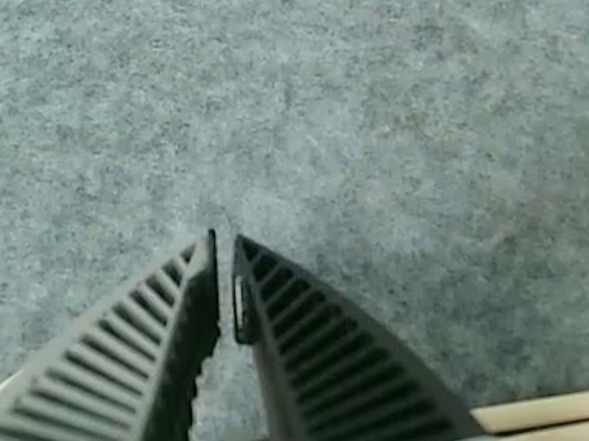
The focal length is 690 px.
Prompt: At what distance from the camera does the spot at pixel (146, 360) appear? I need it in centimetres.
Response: About 9.7 cm.

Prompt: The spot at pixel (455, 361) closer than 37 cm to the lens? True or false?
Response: True.

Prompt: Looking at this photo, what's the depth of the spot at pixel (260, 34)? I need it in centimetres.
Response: About 21.3 cm.

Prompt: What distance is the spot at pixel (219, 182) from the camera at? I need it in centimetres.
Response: About 19.4 cm.

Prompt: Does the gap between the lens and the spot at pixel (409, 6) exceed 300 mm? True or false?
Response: False.

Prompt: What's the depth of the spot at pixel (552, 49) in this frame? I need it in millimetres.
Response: About 207 mm.

